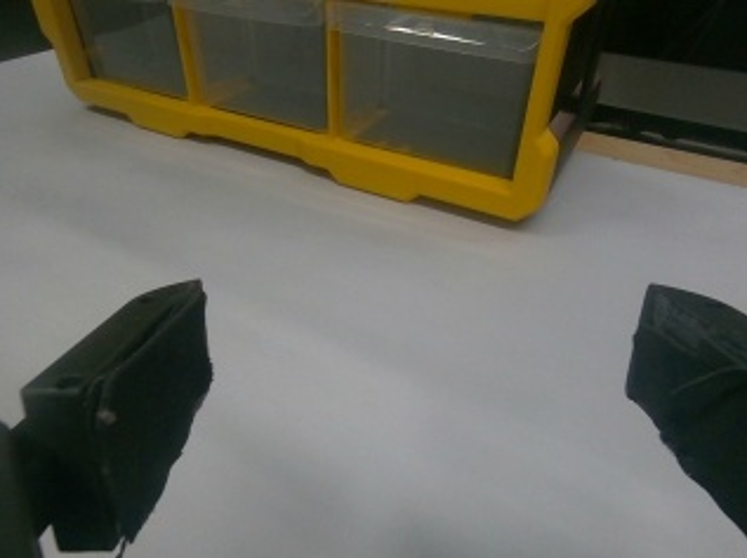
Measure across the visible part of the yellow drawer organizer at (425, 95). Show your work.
Actual size ≈ 35.7 cm
Edge pixels: (109, 109), (590, 109)
Size in the image = 590 − 109 = 481 px
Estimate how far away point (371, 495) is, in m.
0.167
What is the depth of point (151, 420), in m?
0.072
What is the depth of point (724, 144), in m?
1.666
